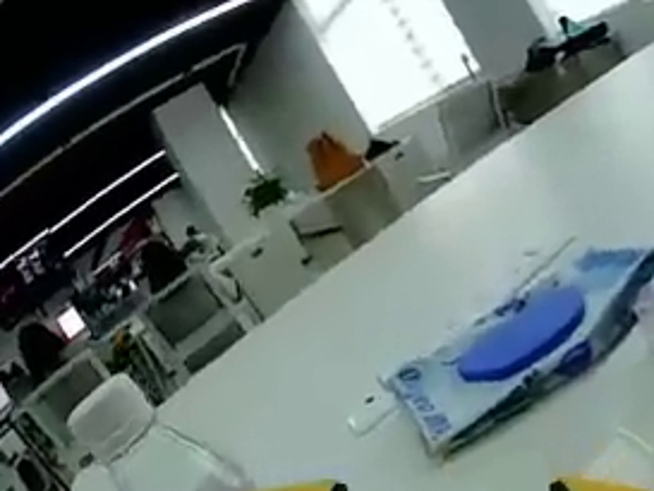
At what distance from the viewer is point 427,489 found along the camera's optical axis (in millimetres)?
287

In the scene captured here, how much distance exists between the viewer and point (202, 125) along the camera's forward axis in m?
4.861

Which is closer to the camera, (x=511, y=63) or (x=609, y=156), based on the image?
(x=609, y=156)

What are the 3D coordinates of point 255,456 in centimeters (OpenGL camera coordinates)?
(-8.0, -20.5, -47.3)

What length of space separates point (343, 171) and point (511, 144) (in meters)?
2.116

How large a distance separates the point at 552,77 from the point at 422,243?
6.076ft

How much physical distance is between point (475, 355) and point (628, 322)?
117 millimetres

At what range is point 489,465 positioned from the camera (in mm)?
272

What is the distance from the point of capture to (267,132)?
17.941 ft

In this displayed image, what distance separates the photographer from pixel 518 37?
2.606 m

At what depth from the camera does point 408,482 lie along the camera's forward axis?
0.306 m

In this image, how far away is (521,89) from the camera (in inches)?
93.35

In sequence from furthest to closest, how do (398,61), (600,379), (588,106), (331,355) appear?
(398,61), (588,106), (331,355), (600,379)

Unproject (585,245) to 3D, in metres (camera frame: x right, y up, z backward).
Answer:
(0.246, 0.000, -0.441)

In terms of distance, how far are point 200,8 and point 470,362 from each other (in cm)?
429.2

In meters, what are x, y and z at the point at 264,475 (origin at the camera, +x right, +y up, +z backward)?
(-0.066, -0.206, -0.430)

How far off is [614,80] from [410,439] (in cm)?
124.0

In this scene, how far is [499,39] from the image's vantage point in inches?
107.78

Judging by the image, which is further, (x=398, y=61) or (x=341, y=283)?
(x=398, y=61)

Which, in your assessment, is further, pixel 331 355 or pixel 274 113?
pixel 274 113

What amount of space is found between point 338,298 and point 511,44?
247.6cm

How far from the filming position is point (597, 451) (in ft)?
0.740

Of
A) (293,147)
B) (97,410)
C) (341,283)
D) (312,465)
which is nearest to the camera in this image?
(97,410)
